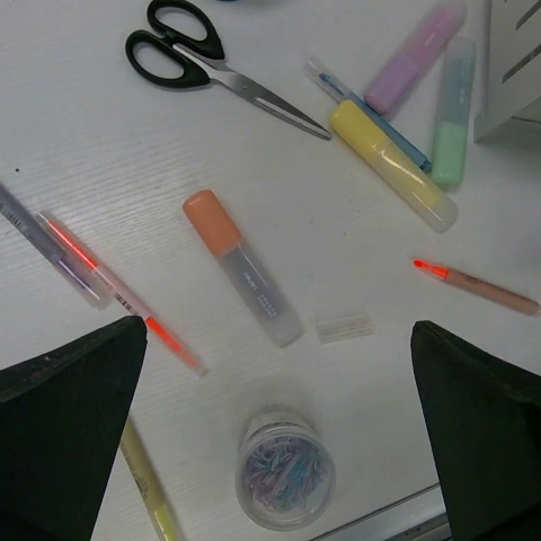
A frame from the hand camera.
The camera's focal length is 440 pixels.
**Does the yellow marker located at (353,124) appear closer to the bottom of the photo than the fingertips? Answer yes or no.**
No.

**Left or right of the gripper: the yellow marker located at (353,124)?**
Right.

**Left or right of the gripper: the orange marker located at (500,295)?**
Right.

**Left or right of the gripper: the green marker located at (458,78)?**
Right.

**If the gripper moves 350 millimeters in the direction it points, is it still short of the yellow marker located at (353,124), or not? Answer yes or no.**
No.

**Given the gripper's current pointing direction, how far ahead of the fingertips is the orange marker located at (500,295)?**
11.8 centimeters.

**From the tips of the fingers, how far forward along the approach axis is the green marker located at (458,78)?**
24.4 centimeters.

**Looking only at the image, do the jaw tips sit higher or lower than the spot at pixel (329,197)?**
Lower.

